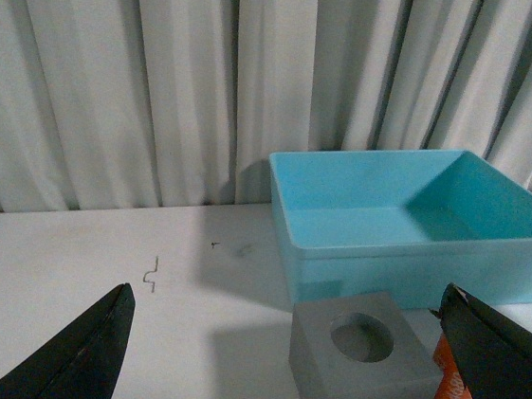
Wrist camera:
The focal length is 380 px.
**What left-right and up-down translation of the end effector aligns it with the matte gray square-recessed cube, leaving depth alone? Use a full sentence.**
The sideways and vertical offset from the gripper's axis to the matte gray square-recessed cube is 3.1 inches to the right and 6.8 inches down.

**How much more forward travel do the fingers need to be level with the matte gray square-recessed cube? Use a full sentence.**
The approach depth from the fingertips to the matte gray square-recessed cube is about 4.0 inches.

